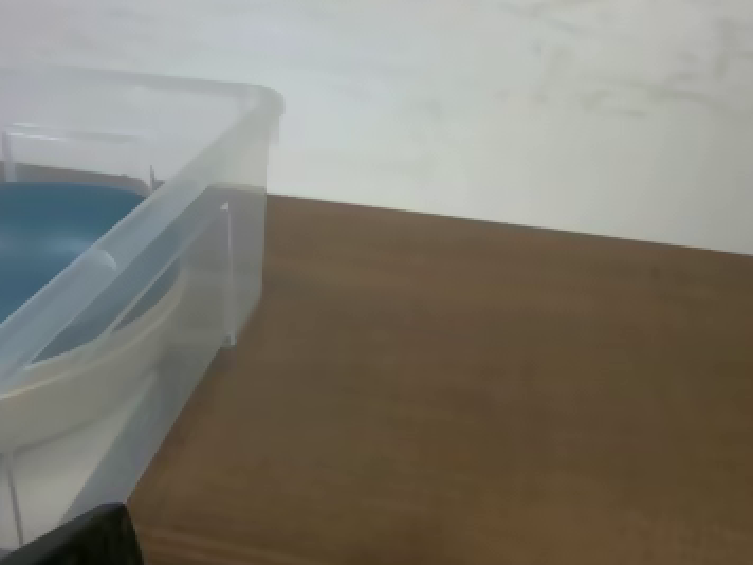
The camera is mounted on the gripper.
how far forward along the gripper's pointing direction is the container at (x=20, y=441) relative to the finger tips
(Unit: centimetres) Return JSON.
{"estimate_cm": 12.7}

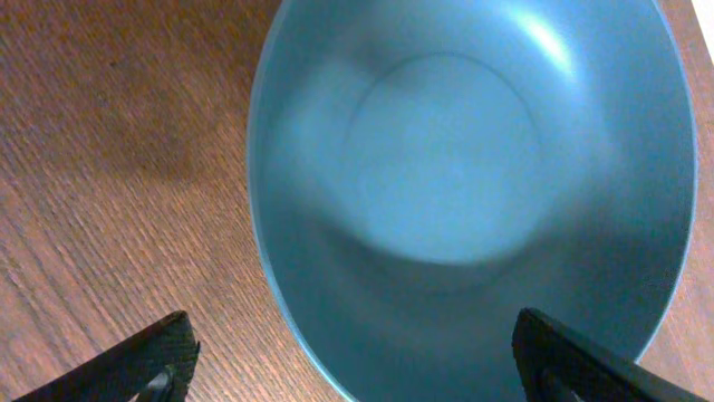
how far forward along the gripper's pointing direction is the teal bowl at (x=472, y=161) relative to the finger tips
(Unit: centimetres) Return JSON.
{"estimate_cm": 10.1}

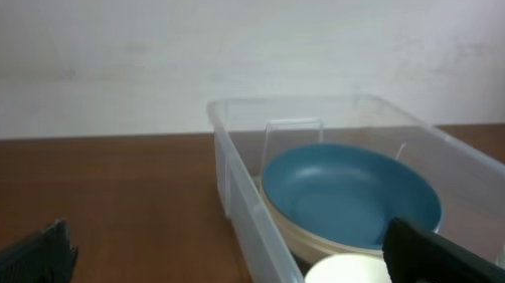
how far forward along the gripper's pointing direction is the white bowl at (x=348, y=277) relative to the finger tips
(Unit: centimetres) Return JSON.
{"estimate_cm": 13.1}

